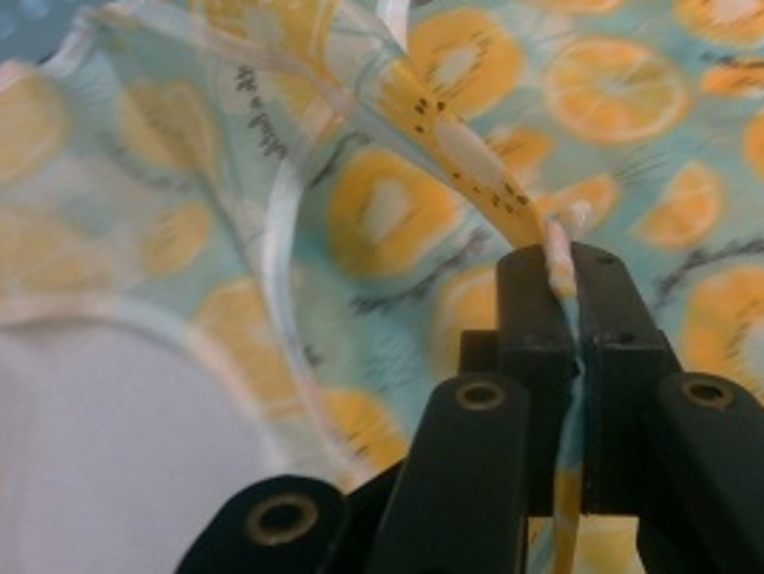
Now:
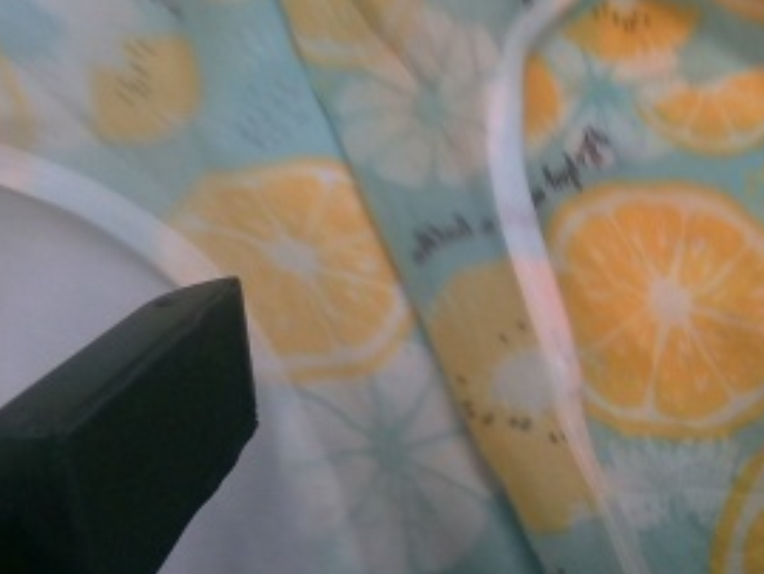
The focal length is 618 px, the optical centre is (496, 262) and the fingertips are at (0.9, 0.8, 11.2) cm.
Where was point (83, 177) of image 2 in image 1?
[140, 301]
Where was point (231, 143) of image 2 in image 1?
[231, 261]
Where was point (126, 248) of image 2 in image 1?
[163, 343]
